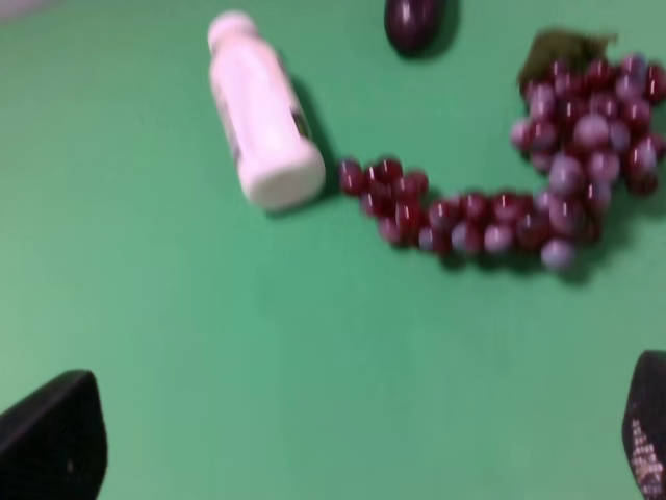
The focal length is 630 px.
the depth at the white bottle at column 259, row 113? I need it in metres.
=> About 0.372 m.
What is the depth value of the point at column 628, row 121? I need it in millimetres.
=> Depth: 336 mm.
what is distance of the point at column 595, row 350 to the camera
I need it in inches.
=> 12.4 in or so.
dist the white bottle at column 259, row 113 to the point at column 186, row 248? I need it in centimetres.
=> Around 9.5 cm.
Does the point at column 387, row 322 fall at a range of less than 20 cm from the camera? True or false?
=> false
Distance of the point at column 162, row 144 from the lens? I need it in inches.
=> Around 17.7 in.
